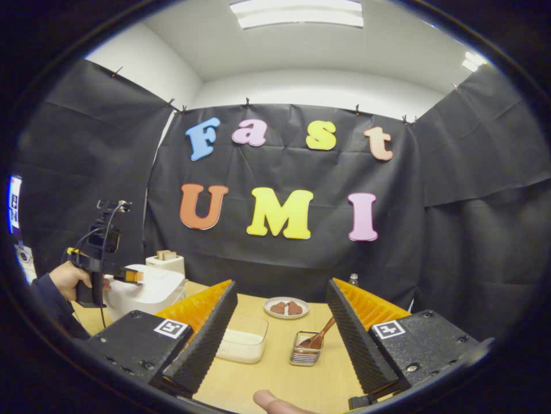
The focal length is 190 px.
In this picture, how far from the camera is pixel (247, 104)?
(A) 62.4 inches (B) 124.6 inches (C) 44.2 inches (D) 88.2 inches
C
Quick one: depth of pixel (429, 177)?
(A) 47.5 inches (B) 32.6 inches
B
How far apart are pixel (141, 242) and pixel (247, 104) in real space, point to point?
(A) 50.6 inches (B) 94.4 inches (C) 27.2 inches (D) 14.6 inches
A
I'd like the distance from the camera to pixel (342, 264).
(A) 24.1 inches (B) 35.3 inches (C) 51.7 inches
B
